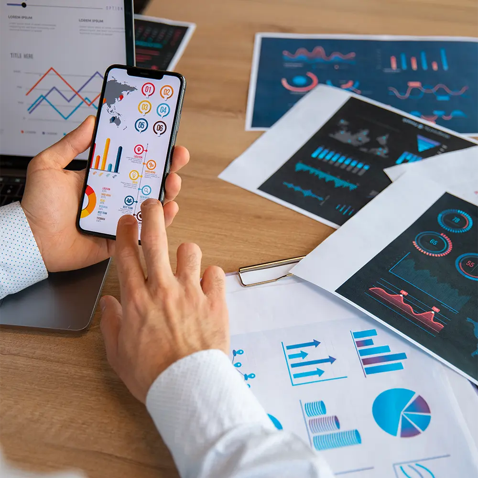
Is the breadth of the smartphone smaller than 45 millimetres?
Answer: No
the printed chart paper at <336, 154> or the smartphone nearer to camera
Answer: The smartphone
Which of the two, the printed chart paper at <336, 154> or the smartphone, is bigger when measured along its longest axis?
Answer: The printed chart paper
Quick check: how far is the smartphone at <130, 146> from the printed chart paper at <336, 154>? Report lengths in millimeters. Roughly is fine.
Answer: Approximately 239 millimetres
